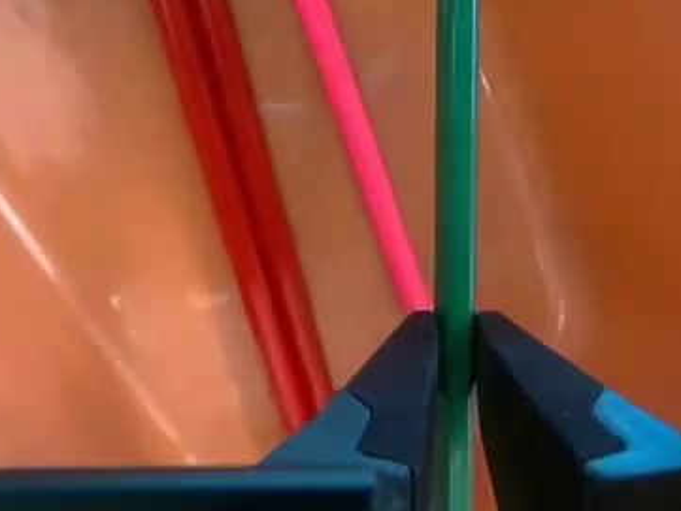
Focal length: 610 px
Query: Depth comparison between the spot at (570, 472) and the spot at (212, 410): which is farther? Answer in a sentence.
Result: The spot at (212, 410) is further.
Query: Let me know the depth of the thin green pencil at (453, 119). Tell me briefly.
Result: Maybe 92 mm.
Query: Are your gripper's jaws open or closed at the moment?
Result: Closed on a green stick.
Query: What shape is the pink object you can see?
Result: It is a long, thin, straight rod.
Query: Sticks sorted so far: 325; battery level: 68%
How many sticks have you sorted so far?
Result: I have sorted 325 sticks so far.
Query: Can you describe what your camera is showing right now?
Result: Dark gripper fingers with blue parts hold a green stick upright, with two red sticks and a pink one lying on a shiny orange surface behind it.
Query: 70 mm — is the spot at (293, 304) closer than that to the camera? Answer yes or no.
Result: no
